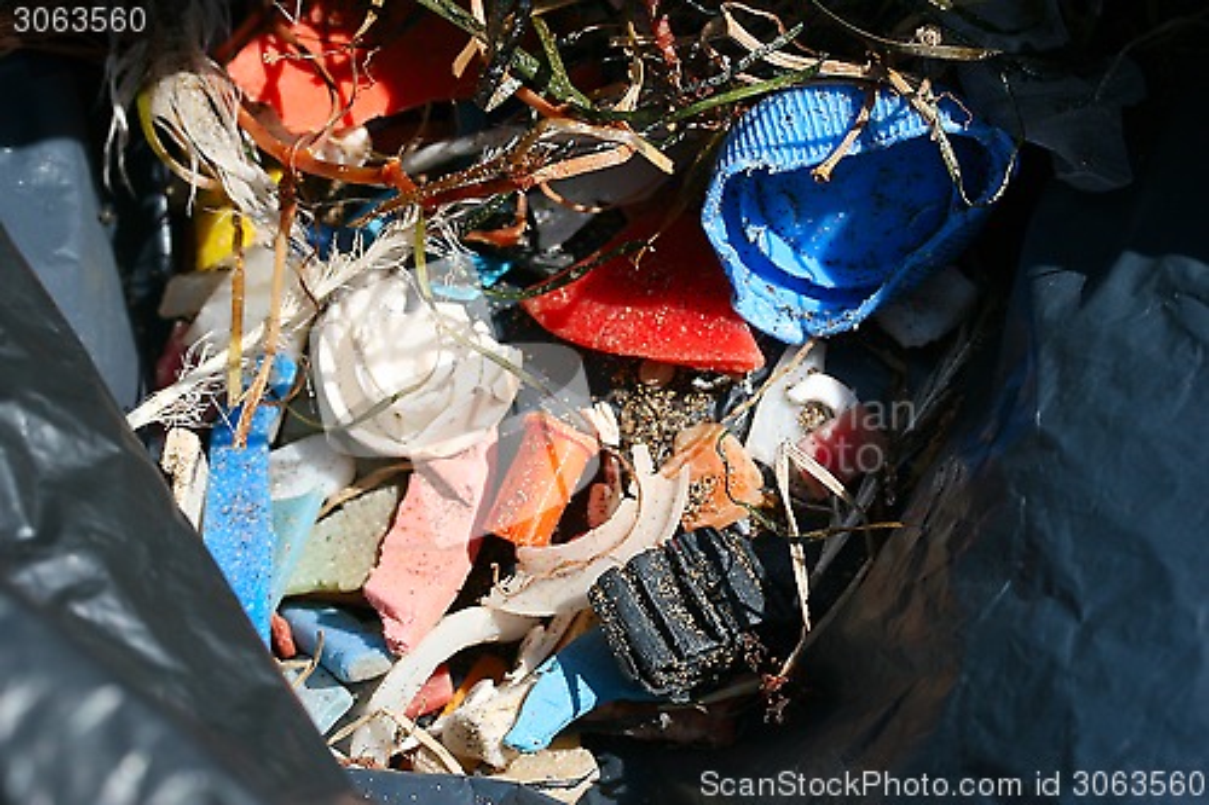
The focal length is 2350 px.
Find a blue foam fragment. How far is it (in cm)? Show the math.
Pixel: (571, 692)
Opposite edges: (506, 743), (612, 658)
Size in pixels = √((612 − 506)² + (743 − 658)²) = 136 px
True size ≈ 1.4 cm
Distance from the camera = focal length × true size ÷ size in pixels = 2350 × 1.4 ÷ 136 = 24.2 cm
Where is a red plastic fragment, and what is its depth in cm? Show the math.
Pixel: (656, 303)
Opposite edges: (525, 300), (745, 322)
Size in pixels = √((745 − 525)² + (322 − 300)²) = 221 px
True size ≈ 2.4 cm
Distance from the camera = focal length × true size ÷ size in pixels = 2350 × 2.4 ÷ 221 = 25.5 cm
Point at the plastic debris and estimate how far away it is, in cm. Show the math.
Pixel: (837, 213)
Opposite edges: (721, 257), (1007, 136)
Size in pixels = √((1007 − 721)² + (257 − 136)²) = 311 px
True size ≈ 3.2 cm
Distance from the camera = focal length × true size ÷ size in pixels = 2350 × 3.2 ÷ 311 = 24.2 cm
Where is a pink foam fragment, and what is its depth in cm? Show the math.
Pixel: (431, 545)
Opposite edges: (390, 646), (489, 438)
Size in pixels = √((489 − 390)² + (646 − 438)²) = 230 px
True size ≈ 2.5 cm
Distance from the camera = focal length × true size ÷ size in pixels = 2350 × 2.5 ÷ 230 = 25.5 cm
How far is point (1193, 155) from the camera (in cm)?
22.6
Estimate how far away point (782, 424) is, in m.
0.253
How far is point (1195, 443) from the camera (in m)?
0.211
